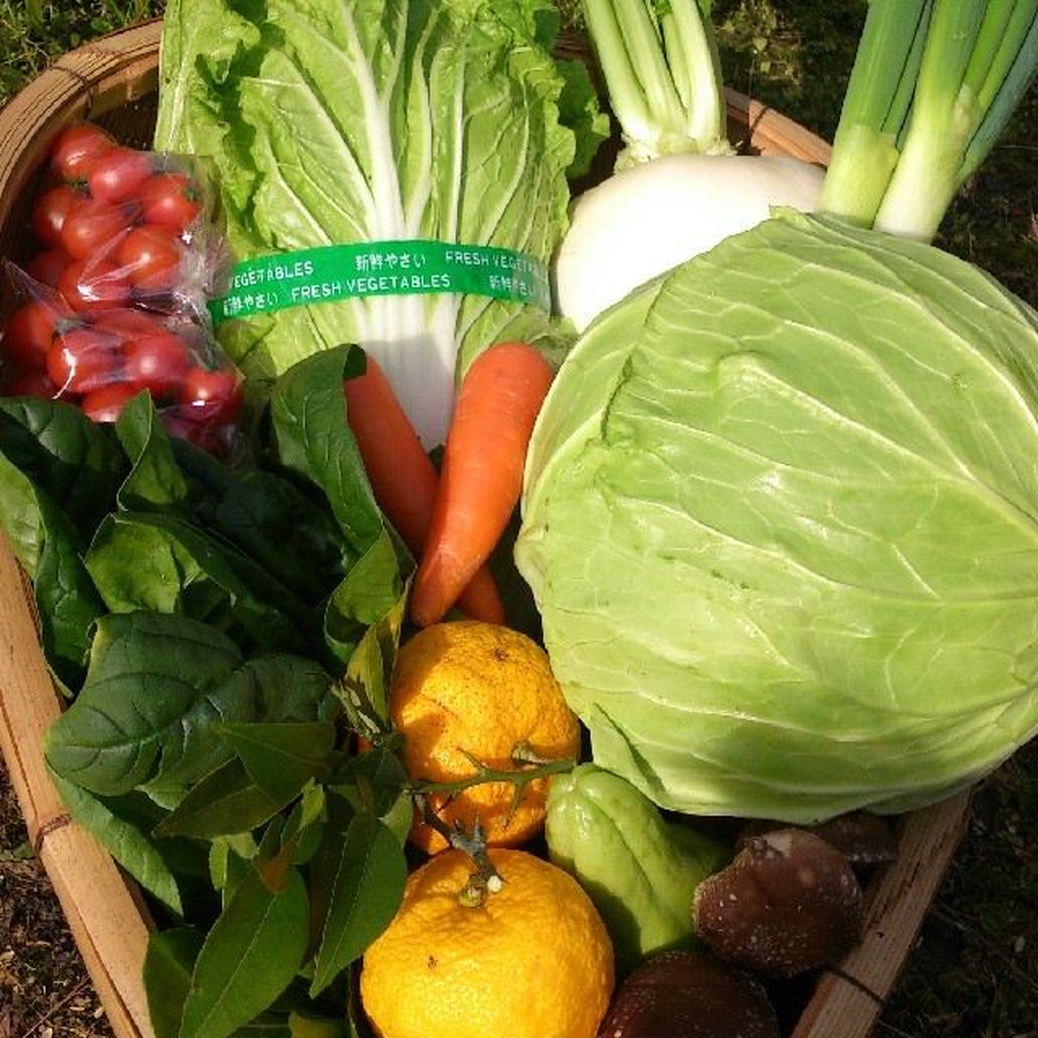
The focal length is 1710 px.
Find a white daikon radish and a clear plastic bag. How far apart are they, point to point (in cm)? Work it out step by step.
White daikon radish: pixel (667, 219), depth ~ 79.1 cm
Clear plastic bag: pixel (125, 227), depth ~ 77.7 cm
Gap in the image plane ~ 24.7 cm
Depth gap = 79.1 - 77.7 = 1.4 cm
Distance = sqrt(gap in the image plane**2 + depth gap**2) = sqrt(24.7**2 + 1.4**2) = 24.7 cm
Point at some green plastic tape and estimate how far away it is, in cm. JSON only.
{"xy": [381, 274], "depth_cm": 76.0}
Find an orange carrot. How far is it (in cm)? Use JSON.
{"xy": [479, 472], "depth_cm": 73.5}
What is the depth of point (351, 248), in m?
0.758
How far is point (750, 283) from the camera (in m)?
0.652
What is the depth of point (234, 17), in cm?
74.4
